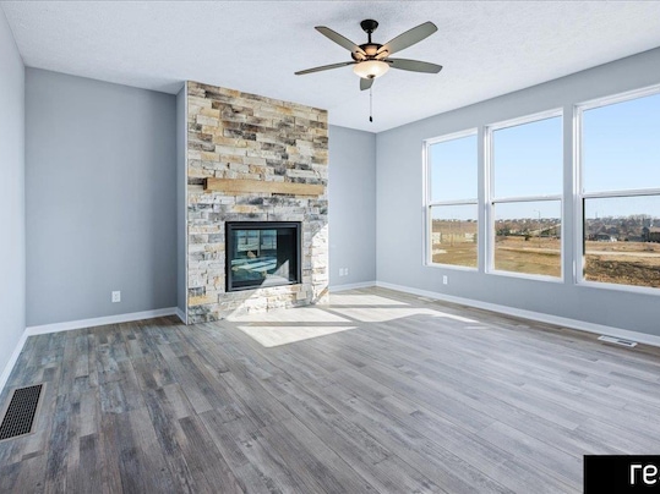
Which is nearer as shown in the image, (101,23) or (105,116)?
(101,23)

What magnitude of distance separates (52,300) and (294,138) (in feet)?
11.6

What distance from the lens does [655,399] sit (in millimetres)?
2427

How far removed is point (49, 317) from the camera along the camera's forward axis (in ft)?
13.9

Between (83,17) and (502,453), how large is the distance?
14.3ft

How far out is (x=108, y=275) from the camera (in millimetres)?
4539

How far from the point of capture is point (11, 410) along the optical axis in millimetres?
2494

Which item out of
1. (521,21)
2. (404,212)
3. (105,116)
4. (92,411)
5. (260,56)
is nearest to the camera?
(92,411)

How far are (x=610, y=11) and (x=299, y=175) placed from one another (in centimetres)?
373

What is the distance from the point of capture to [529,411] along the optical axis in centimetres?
231

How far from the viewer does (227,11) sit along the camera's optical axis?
117 inches

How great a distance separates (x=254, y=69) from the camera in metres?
4.08

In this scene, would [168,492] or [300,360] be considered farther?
[300,360]

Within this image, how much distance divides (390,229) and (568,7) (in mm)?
4285

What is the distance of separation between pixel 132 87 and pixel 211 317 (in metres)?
3.01

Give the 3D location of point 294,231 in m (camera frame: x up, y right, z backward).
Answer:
(0.22, -0.51, -5.37)

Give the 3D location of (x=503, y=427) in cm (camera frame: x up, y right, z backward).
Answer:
(-106, 103, -214)

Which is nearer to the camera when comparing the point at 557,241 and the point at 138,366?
the point at 138,366

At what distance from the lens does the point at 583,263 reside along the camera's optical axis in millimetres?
4103

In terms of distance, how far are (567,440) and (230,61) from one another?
14.0ft

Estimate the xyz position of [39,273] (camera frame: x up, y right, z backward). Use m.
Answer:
(-0.29, -3.18, -4.16)

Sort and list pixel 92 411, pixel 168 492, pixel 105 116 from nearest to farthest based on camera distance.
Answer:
pixel 168 492 < pixel 92 411 < pixel 105 116

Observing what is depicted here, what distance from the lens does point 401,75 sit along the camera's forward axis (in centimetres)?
417
